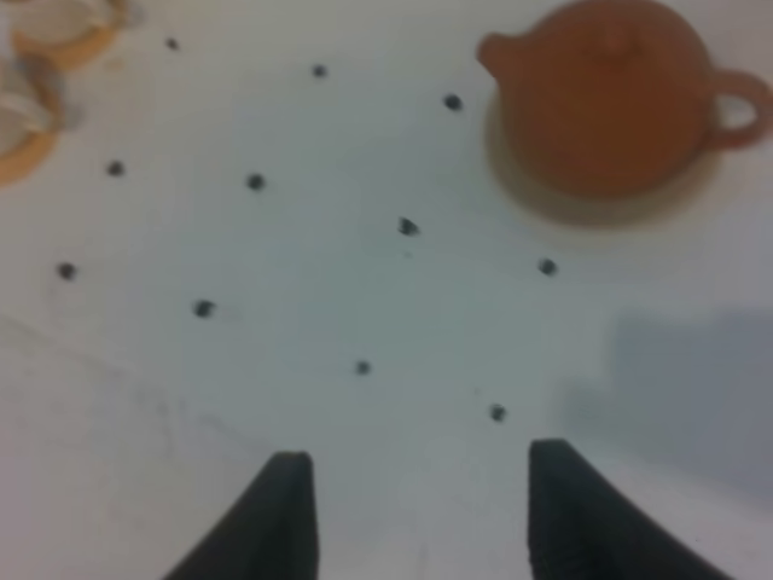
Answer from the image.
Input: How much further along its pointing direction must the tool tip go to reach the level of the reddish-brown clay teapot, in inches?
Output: Roughly 7.6 inches ahead of the tips.
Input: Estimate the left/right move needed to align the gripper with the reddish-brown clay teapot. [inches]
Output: About 3.5 inches right, I think.
